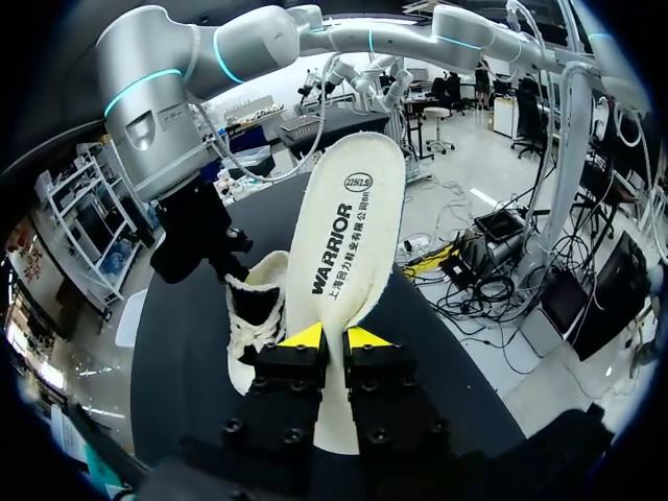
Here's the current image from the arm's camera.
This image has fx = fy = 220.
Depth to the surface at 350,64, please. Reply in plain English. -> The surface at 350,64 has a depth from the camera of 1.049 m.
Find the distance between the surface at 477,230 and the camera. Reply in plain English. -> Along the camera's viewing axis, the surface at 477,230 is 0.949 m out.
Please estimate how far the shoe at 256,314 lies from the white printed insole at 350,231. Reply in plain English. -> Measured point to point, the shoe at 256,314 and the white printed insole at 350,231 are 0.216 m apart.
